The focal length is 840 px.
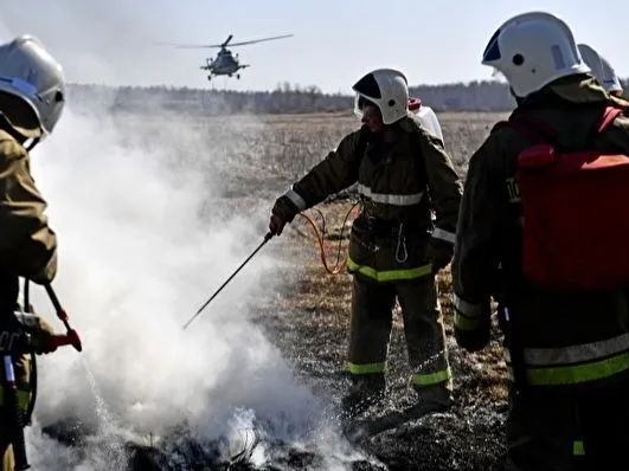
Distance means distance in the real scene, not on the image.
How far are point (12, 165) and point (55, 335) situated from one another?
80cm

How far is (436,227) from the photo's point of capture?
542 centimetres

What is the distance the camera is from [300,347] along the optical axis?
7265 mm

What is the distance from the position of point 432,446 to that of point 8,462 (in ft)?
9.08

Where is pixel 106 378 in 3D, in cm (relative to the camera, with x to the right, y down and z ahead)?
(-140, 96, 567)

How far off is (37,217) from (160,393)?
2725mm

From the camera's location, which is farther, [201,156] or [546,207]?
[201,156]

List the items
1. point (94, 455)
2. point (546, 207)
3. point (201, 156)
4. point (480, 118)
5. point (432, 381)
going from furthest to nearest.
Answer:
point (480, 118)
point (201, 156)
point (432, 381)
point (94, 455)
point (546, 207)

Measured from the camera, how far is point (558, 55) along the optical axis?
3.49 m

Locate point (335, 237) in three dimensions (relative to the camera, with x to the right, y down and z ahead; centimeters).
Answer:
(31, 3, 1213)

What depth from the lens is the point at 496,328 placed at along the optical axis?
24.9ft

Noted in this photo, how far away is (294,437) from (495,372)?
1942mm

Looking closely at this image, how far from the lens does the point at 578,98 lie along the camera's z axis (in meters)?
3.40

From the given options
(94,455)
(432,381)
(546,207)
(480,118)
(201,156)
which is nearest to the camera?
(546,207)

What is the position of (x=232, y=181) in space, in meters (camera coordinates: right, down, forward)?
(-1.80, -1.19, 18.51)

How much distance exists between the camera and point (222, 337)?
283 inches

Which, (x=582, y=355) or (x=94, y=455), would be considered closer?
(x=582, y=355)

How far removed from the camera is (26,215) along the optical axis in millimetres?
3089

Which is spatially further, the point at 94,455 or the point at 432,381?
the point at 432,381

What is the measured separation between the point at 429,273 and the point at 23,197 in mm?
3346

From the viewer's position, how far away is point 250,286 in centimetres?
924

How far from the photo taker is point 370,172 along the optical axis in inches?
231

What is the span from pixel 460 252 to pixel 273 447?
87.3 inches
